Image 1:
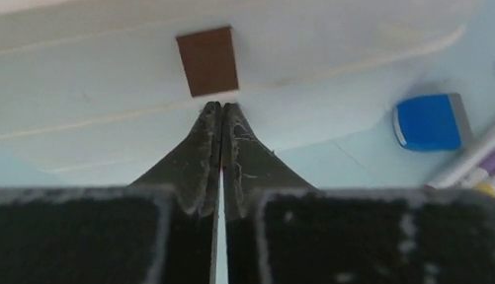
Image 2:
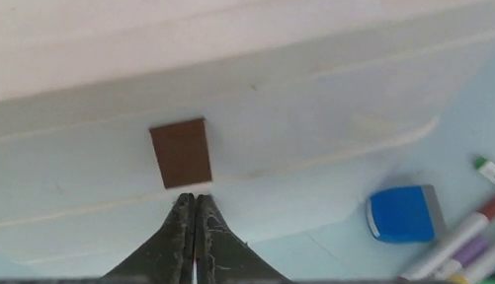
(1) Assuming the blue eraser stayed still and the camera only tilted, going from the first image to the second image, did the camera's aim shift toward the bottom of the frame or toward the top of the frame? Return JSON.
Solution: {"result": "toward the top of the frame"}
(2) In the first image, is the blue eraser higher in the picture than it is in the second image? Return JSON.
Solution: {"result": "yes"}
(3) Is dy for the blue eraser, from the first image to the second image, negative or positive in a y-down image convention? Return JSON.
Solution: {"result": "positive"}
